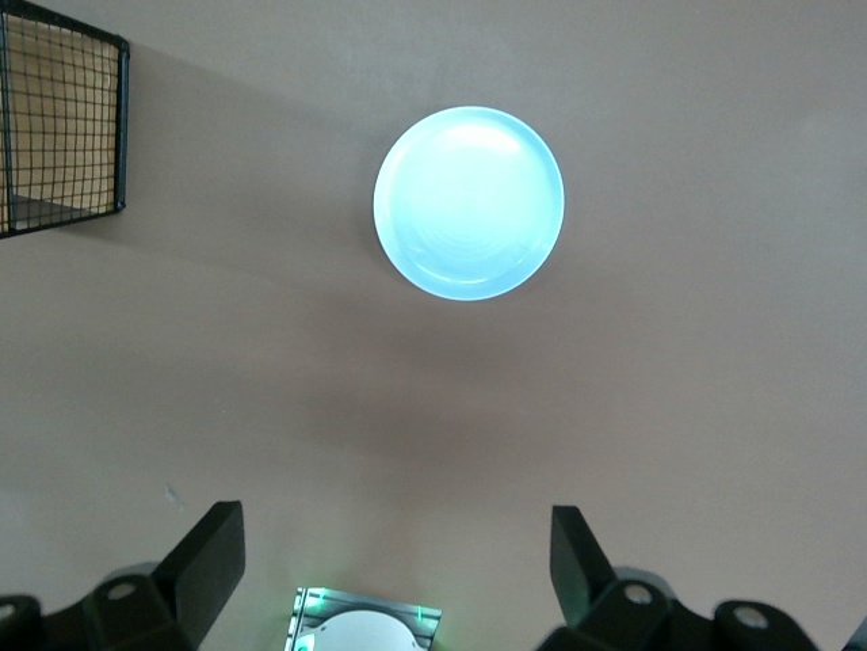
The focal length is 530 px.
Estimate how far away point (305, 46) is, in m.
0.475
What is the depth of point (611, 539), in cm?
67.1
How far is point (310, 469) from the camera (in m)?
0.626
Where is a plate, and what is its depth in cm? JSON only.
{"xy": [468, 195], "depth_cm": 52.1}
